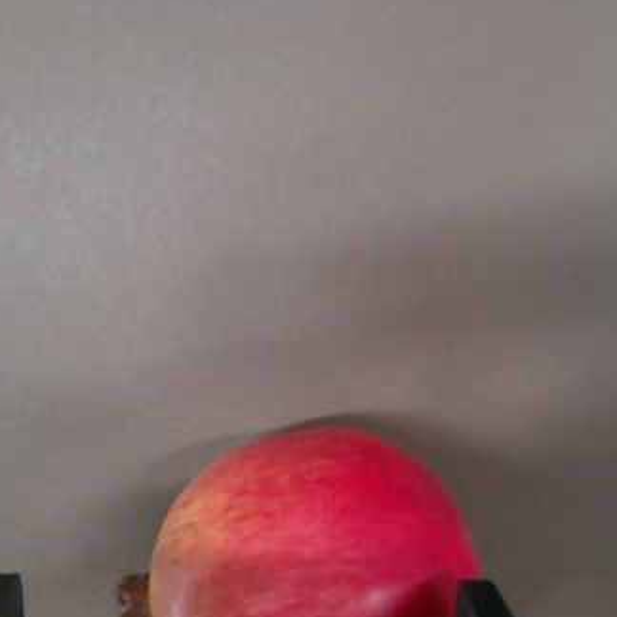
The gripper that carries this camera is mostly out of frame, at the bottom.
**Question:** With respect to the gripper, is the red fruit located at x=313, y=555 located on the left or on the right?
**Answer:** right

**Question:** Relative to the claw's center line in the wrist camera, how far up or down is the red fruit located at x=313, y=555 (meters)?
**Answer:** up 0.015 m

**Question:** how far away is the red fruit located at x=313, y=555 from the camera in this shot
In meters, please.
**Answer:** 0.151 m

